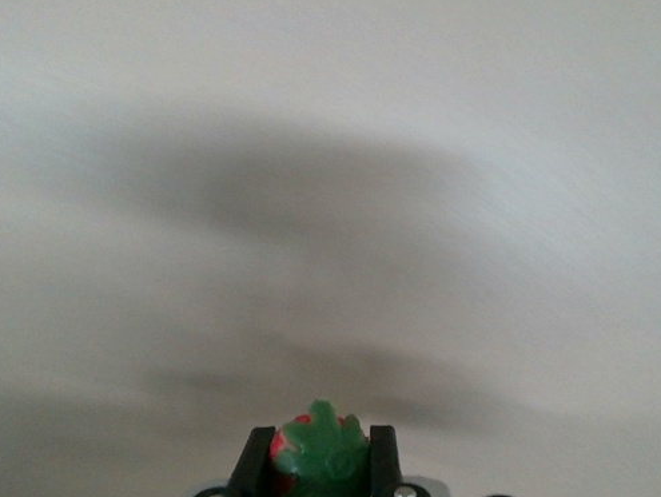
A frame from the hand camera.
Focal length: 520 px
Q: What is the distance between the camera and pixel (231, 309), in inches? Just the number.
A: 8.0
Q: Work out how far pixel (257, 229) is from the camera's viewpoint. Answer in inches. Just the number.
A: 7.8
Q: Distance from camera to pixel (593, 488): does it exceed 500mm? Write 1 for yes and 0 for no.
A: 0
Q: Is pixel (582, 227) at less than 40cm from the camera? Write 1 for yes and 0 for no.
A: 1
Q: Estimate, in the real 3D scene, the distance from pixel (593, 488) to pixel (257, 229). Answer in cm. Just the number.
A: 16.8
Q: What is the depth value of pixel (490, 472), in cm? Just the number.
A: 20.0
